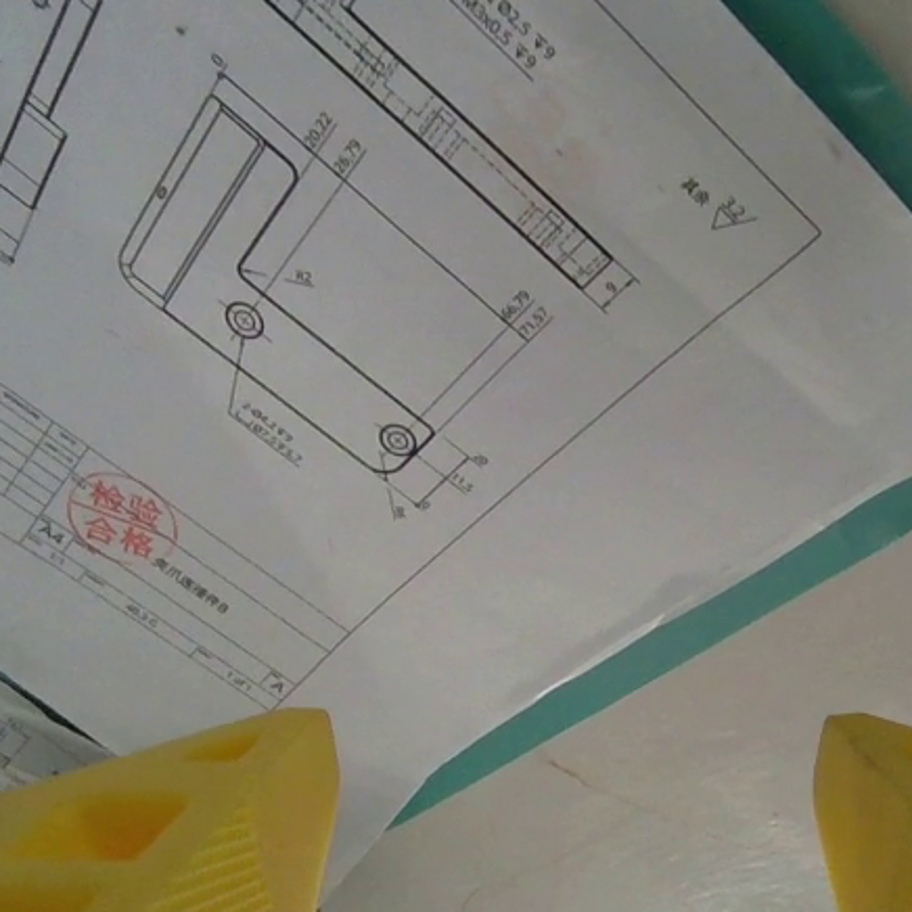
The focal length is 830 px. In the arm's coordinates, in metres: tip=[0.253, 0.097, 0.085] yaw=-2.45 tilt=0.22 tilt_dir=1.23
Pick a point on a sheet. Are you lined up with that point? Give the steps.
Sheet: at (394, 321)
Going straight down, the gripper lands at: (649, 432)
Error right in the image: about -0.047 m
Error up in the image: about 0.018 m
Image right, in the arm's axes = (cos(yaw), sin(yaw)) = (cos(-2.45), sin(-2.45)) = (-0.770, -0.638)
Image up, in the arm's axes = (-sin(yaw), cos(yaw)) = (0.638, -0.770)
Move = error right * image right + error up * image up = -0.047 * (-0.770, -0.638) + 0.018 * (0.638, -0.770) = (0.048, 0.016) m
Target = tip + move = (0.253, 0.097) + (0.048, 0.016) = (0.301, 0.113) m
Length of the move = sqrt(0.048^2 + 0.016^2) = 0.051 m
Lined up (within 0.02 m)? 0.051 >= 0.02, so no
